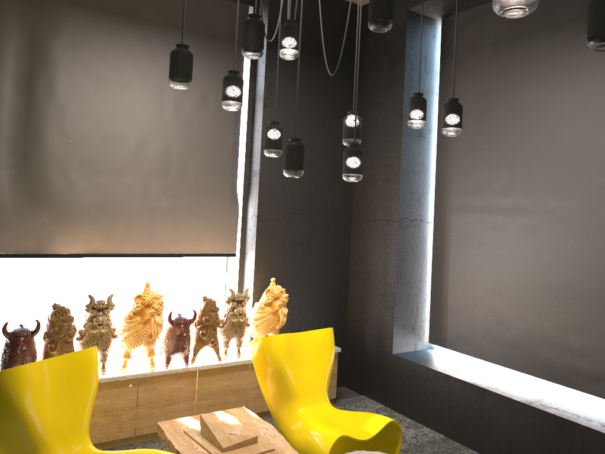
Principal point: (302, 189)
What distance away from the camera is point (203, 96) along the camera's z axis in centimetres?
475

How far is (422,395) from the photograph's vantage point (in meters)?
4.45

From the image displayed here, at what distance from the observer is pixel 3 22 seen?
12.8 ft

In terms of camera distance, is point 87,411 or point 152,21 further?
point 152,21

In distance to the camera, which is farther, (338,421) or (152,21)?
(152,21)

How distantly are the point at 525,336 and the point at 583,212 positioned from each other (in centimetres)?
109

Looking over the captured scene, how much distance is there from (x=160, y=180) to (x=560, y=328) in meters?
3.41

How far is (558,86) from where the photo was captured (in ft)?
13.3

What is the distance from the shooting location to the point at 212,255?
479cm

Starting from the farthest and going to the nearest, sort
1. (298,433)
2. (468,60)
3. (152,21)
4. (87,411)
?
(468,60) > (152,21) > (298,433) > (87,411)

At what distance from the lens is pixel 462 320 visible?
4.66 metres

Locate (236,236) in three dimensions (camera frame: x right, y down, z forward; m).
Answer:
(-0.62, 0.45, 4.92)

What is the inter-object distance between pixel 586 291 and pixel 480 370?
1.14m

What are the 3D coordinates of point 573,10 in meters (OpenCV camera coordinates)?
(2.07, -1.36, 3.99)

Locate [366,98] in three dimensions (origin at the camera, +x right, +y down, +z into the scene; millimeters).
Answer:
(653, -924, 5326)

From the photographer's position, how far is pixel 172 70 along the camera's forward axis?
2.76 meters

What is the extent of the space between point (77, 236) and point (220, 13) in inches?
92.7

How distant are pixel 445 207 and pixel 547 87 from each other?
139cm

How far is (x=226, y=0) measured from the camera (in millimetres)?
4881

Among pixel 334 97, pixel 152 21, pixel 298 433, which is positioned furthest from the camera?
pixel 334 97

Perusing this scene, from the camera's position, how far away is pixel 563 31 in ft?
13.3

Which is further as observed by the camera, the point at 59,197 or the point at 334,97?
the point at 334,97

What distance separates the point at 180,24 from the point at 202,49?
0.29 meters
